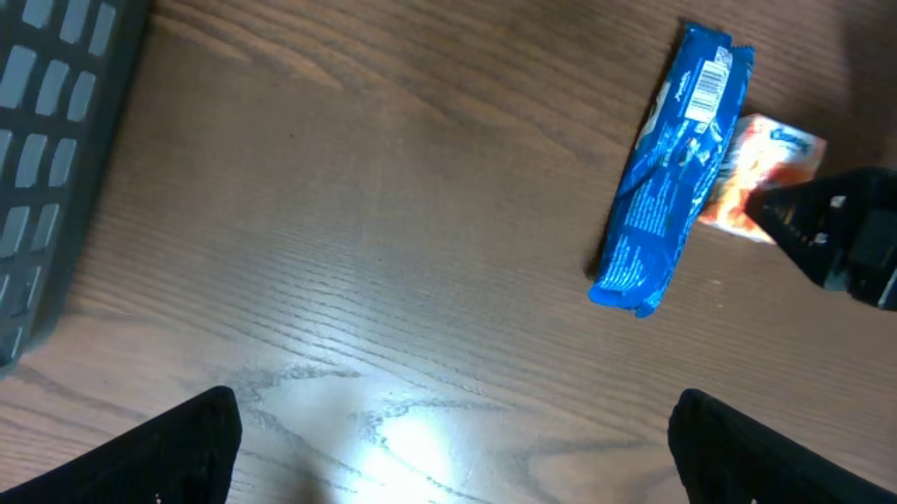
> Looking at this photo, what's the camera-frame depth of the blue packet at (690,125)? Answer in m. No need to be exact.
about 0.29m
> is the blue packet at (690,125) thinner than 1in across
no
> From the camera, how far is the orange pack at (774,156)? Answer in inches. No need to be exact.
about 11in
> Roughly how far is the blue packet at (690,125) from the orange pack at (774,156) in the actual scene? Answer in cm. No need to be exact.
about 6cm
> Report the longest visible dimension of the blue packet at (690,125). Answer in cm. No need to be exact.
about 19cm
